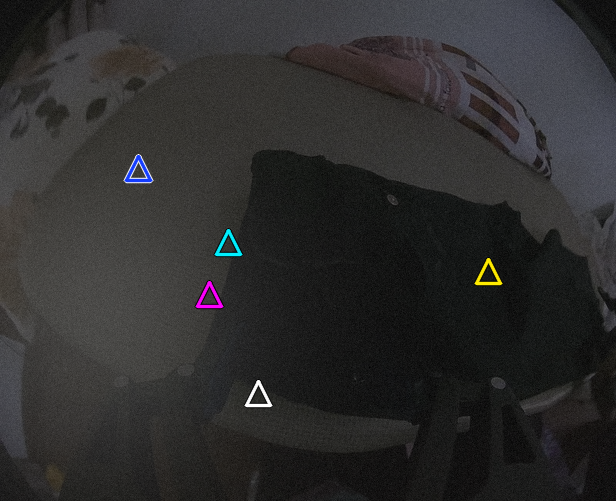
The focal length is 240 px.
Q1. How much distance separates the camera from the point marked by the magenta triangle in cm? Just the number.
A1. 14

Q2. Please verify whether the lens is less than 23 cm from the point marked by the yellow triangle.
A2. Yes.

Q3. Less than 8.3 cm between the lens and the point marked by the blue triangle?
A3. No.

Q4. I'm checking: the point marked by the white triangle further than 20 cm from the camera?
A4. No.

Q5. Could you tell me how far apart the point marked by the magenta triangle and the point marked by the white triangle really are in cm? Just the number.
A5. 7

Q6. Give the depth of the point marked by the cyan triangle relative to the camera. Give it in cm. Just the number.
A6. 16

